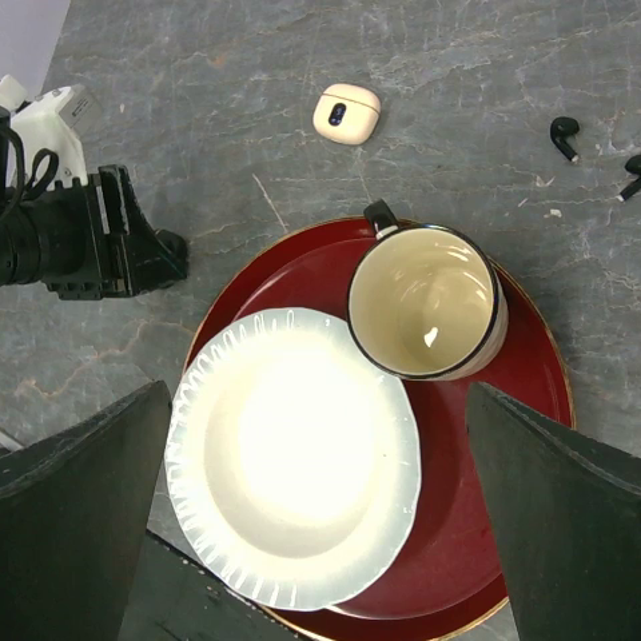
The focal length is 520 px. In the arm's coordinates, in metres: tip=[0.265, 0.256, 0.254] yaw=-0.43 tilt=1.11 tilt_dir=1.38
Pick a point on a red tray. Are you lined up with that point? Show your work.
Red tray: at (442, 586)
Where the gripper would land if it went straight down: (469, 409)
Gap right in the image ≈ -0.023 m
Gap up in the image ≈ -0.117 m
Image right, in the arm's axes = (cos(yaw), sin(yaw)) = (cos(-0.43), sin(-0.43)) = (0.909, -0.417)
Image up, in the arm's axes = (-sin(yaw), cos(yaw)) = (0.417, 0.909)
Move = gap right × image right + gap up × image up = -0.023 × (0.909, -0.417) + (-0.117) × (0.417, 0.909) = (-0.070, -0.097) m
Target = tip + move = (0.265, 0.256) + (-0.070, -0.097) = (0.195, 0.159) m
Distance to move = √((-0.070)² + (-0.097)²) = 0.120 m
Lined up (within 0.02 m)? 0.120 ≥ 0.02, so no
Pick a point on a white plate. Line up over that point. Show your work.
White plate: at (294, 454)
Where the gripper would land if it went straight down: (469, 409)
Gap right in the image ≈ -0.129 m
Gap up in the image ≈ -0.032 m
Image right, in the arm's axes = (cos(yaw), sin(yaw)) = (cos(-0.43), sin(-0.43)) = (0.909, -0.417)
Image up, in the arm's axes = (-sin(yaw), cos(yaw)) = (0.417, 0.909)
Move = gap right × image right + gap up × image up = -0.129 × (0.909, -0.417) + (-0.032) × (0.417, 0.909) = (-0.131, 0.025) m
Target = tip + move = (0.265, 0.256) + (-0.131, 0.025) = (0.134, 0.281) m
Distance to move = √((-0.131)² + 0.025²) = 0.133 m
Lined up to begin with (within 0.02 m)? 0.133 ≥ 0.02, so no
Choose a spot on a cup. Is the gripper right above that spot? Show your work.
Cup: at (425, 299)
Where the gripper would land if it went straight down: (469, 409)
Gap right in the image ≈ -0.025 m
Gap up in the image ≈ 0.078 m
Image right, in the arm's axes = (cos(yaw), sin(yaw)) = (cos(-0.43), sin(-0.43)) = (0.909, -0.417)
Image up, in the arm's axes = (-sin(yaw), cos(yaw)) = (0.417, 0.909)
Move = gap right × image right + gap up × image up = -0.025 × (0.909, -0.417) + 0.078 × (0.417, 0.909) = (0.010, 0.081) m
Target = tip + move = (0.265, 0.256) + (0.010, 0.081) = (0.275, 0.337) m
Distance to move = √(0.010² + 0.081²) = 0.082 m
Lined up (within 0.02 m)? 0.082 ≥ 0.02, so no
